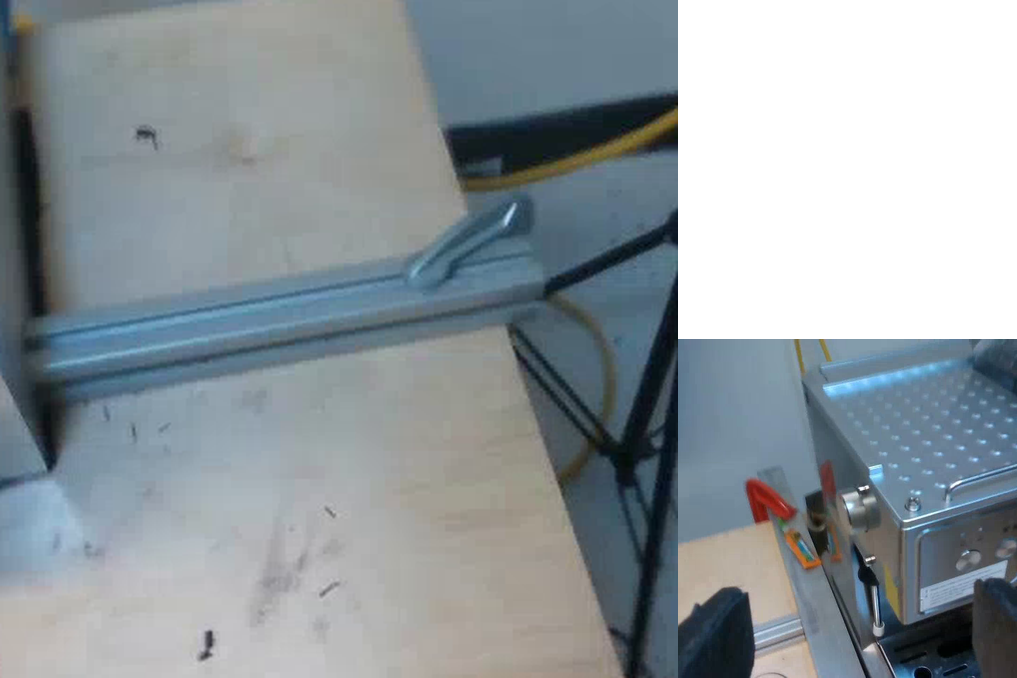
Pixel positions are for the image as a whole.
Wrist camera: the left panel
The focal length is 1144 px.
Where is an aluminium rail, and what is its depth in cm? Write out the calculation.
Pixel: (275, 320)
Edge pixels: (44, 384), (531, 251)
Apparent span = √((531 − 44)² + (384 − 251)²) = 505 px
Actual span ≈ 23.4 cm
Distance = focal length × actual span / apparent span = 1144 × 23.4 / 505 = 53.0 cm
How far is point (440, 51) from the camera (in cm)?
131.4
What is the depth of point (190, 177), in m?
0.60
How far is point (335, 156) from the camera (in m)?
0.61
